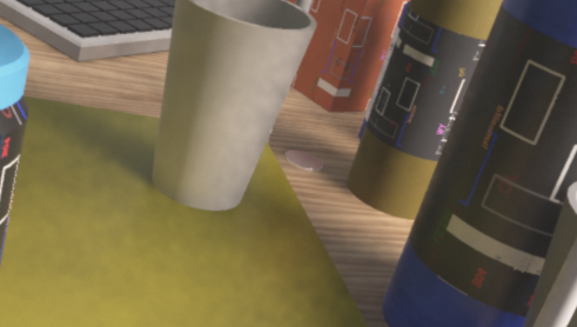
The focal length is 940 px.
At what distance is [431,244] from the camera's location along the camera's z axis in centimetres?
42.5

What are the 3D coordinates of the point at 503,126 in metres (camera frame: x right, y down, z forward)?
(0.088, -0.015, 0.393)

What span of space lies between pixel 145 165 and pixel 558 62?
233mm

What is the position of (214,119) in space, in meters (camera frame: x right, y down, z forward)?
(-0.036, -0.021, 0.460)

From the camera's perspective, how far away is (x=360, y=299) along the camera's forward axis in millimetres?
465

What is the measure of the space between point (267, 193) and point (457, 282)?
144 millimetres

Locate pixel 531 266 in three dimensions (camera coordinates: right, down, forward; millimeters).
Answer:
(102, 43, 401)

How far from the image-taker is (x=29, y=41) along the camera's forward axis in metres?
0.653

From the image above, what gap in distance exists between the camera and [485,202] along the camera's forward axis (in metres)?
0.401

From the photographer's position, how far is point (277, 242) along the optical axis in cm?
47.7

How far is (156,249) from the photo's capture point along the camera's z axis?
436 millimetres

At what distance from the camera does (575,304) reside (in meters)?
0.304

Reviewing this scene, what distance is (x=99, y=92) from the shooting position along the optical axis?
1.991 feet

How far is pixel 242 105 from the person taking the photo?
0.457 m
